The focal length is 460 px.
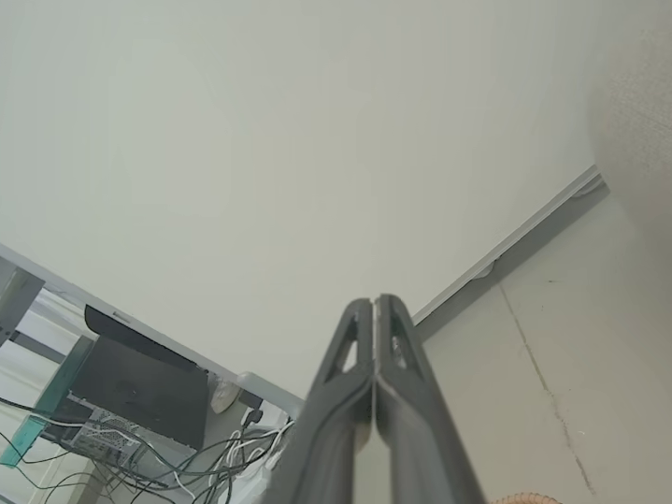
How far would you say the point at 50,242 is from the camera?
0.74 meters

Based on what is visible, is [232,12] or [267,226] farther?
[267,226]

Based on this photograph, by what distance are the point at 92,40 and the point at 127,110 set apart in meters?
0.09

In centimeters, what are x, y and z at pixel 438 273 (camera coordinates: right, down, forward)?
(17.8, 3.8, 78.9)

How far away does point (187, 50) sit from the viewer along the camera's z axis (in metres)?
0.59

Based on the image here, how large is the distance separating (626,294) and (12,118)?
2.842 feet

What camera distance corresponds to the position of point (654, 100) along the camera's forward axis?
289mm

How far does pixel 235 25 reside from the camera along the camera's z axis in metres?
0.58

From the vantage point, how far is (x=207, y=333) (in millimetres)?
851

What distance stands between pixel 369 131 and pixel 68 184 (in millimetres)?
446

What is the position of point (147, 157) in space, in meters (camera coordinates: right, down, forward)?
(-0.270, -0.135, 0.669)

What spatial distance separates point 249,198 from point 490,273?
0.47 m

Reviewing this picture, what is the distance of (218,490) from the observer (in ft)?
4.09

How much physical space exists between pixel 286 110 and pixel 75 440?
122.2 cm

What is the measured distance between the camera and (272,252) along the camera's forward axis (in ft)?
2.50

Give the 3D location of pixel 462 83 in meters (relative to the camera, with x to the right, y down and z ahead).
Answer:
(0.176, -0.235, 0.622)

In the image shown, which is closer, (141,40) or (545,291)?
(141,40)

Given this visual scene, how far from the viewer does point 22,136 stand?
64.9 centimetres

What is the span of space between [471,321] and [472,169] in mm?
293

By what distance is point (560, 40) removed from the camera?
1.937ft

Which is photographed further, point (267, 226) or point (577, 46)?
point (267, 226)
